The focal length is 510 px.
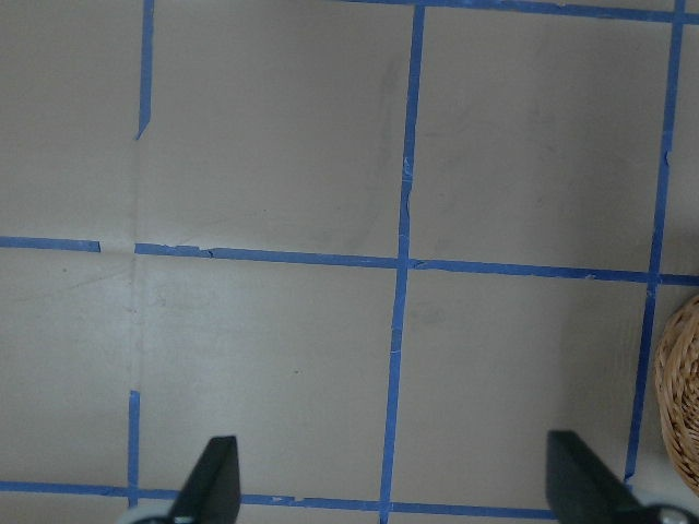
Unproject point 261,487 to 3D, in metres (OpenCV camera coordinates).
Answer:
(-0.087, 0.219, 0.492)

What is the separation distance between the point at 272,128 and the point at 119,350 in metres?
0.254

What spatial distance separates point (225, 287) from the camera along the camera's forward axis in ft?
1.562

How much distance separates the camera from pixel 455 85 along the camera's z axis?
0.461 metres

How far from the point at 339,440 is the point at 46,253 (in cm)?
32.7

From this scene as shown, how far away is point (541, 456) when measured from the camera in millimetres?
492

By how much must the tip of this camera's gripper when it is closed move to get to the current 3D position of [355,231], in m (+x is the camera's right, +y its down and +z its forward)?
(-0.008, -0.086, 0.312)

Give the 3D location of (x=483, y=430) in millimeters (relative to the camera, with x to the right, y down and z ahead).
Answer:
(127, 163, 489)

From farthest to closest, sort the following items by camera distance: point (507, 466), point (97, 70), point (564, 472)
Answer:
1. point (507, 466)
2. point (97, 70)
3. point (564, 472)

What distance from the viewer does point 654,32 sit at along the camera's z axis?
45.9 centimetres

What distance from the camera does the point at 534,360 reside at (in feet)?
1.587

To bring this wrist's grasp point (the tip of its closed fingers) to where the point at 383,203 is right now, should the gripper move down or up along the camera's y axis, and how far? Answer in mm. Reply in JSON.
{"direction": "up", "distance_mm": 112}

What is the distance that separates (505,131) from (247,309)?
0.290m

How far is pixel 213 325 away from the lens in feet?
1.571

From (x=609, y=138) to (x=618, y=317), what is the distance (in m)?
0.168

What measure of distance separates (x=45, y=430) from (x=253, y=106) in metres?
0.368

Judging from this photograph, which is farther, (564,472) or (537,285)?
(537,285)

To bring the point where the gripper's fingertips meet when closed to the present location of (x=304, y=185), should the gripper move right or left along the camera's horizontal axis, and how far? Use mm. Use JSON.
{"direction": "left", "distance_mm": 56}

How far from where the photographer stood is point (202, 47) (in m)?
0.458

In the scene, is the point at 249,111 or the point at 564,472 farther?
the point at 249,111

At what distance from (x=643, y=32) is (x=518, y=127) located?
142 millimetres

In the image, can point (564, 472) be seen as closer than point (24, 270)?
Yes

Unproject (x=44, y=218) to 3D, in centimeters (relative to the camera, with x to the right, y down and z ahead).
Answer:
(-28.5, -4.0, 47.0)

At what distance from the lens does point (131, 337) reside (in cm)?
48.0

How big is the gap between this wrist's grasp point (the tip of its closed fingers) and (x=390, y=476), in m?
0.366

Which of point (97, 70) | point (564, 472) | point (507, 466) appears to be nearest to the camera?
point (564, 472)

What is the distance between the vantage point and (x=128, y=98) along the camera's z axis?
46.1 cm
